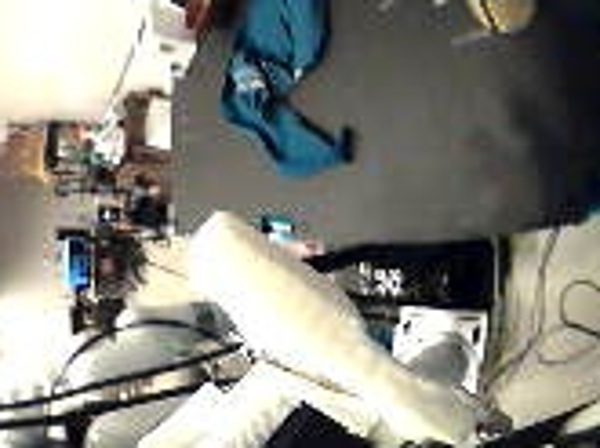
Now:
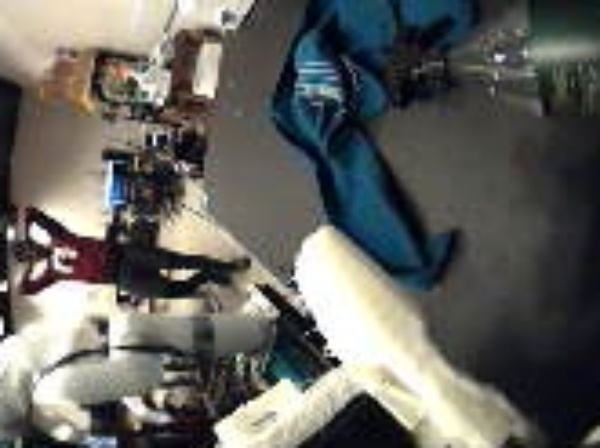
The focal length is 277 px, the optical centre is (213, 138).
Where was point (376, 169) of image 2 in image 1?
[296, 119]
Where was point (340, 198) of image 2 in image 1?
[278, 146]
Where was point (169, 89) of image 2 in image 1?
[123, 146]
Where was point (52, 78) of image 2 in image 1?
[5, 151]
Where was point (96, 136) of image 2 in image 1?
[47, 220]
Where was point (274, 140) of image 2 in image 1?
[227, 141]
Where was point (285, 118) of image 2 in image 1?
[231, 111]
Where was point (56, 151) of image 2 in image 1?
[7, 235]
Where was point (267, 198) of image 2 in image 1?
[231, 183]
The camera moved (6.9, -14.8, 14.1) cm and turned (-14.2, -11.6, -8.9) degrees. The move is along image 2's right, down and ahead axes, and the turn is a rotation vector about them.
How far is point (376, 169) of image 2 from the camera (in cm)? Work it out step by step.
Match in image 1: (296, 119)
Lens distortion: too large to triangulate
Depth ≈ 26.9 cm
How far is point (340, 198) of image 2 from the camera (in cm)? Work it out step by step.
Match in image 1: (278, 146)
Lens distortion: too large to triangulate
Depth ≈ 31.7 cm
